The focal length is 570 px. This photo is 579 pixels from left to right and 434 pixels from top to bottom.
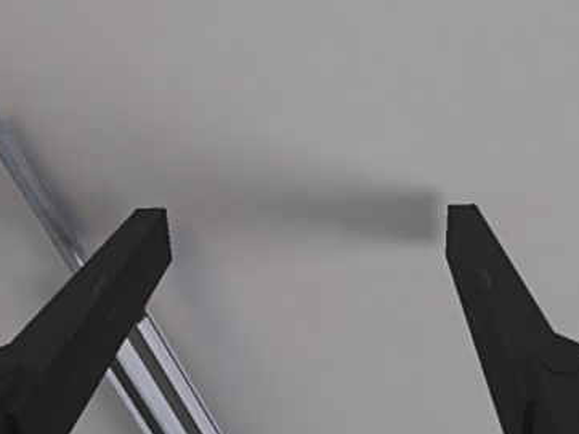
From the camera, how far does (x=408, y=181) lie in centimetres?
13.5

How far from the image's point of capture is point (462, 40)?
0.121m

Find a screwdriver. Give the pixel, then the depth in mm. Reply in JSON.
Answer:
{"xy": [140, 359], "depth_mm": 148}

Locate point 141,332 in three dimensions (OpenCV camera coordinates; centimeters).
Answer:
(-3.5, 2.7, 14.8)

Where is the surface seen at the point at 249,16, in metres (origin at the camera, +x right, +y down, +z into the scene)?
(-0.009, -0.045, 0.126)

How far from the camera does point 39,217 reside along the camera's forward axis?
140 mm

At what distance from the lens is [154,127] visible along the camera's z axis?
13.9 centimetres

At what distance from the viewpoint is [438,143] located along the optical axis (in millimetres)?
131

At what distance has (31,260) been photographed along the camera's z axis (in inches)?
6.19

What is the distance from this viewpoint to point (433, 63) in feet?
0.405

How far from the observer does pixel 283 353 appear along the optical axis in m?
0.159
